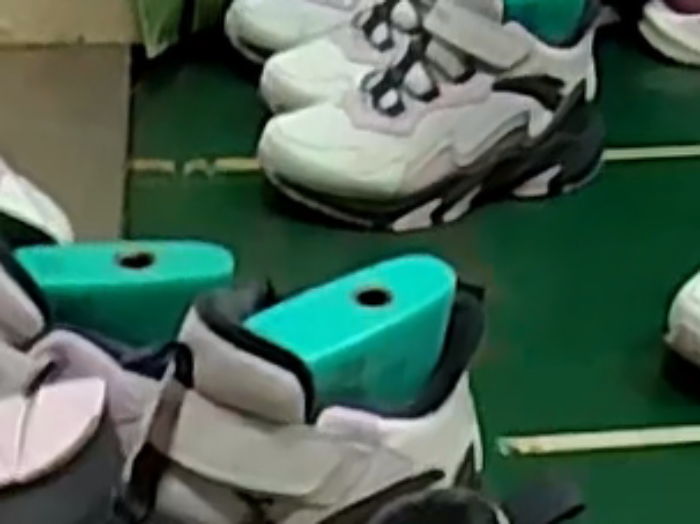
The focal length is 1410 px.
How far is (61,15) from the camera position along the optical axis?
1.035 m

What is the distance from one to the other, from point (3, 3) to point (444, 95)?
0.350 meters

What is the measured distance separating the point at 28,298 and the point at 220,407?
10.5 cm

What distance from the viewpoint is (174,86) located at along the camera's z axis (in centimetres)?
105.6

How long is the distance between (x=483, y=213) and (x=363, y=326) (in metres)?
0.472

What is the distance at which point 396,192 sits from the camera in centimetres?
90.4

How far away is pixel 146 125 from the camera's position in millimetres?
1044

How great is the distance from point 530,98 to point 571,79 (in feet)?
0.114

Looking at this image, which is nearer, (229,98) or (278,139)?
(278,139)

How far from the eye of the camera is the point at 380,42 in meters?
0.978

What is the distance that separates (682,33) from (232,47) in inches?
14.58

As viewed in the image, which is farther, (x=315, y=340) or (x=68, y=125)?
(x=68, y=125)

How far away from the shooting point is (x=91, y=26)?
103.8 cm

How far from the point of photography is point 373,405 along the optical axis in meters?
0.482

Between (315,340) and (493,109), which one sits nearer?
(315,340)

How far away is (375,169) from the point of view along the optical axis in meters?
0.896

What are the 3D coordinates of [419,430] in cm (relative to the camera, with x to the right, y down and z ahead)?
(2.4, 6.0, 49.6)

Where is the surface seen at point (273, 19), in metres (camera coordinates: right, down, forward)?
(-0.057, -0.183, 1.073)

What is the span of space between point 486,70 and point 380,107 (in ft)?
0.236

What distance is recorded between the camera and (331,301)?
1.592 ft

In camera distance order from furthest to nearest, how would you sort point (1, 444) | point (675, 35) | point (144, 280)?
point (675, 35), point (144, 280), point (1, 444)

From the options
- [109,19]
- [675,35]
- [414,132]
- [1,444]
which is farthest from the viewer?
[675,35]

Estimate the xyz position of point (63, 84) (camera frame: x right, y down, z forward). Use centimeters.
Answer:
(-21.7, -13.5, 108.0)
